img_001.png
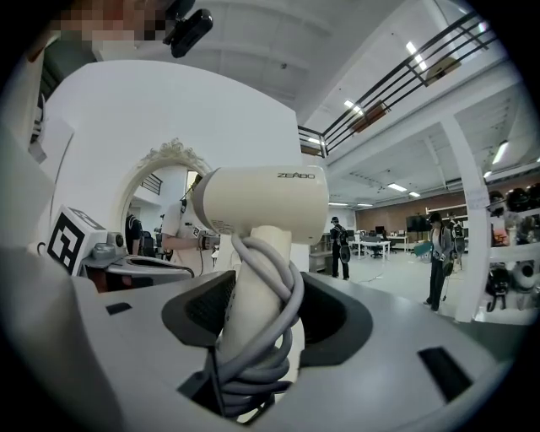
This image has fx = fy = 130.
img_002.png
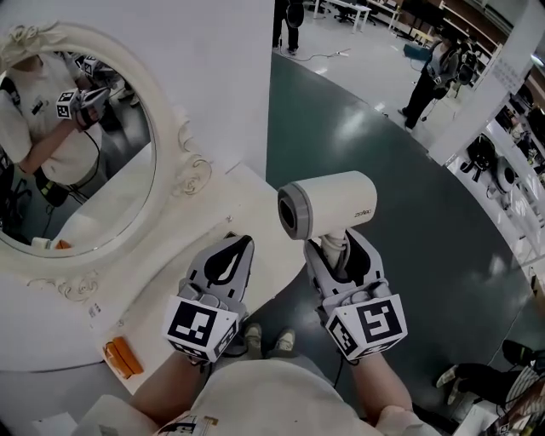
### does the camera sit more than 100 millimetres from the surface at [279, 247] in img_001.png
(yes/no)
No

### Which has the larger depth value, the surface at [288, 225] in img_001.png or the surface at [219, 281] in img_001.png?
surface at [288, 225] in img_001.png

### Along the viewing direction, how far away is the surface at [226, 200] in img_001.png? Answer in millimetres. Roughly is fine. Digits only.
97

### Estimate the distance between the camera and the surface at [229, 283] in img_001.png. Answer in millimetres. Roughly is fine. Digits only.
81

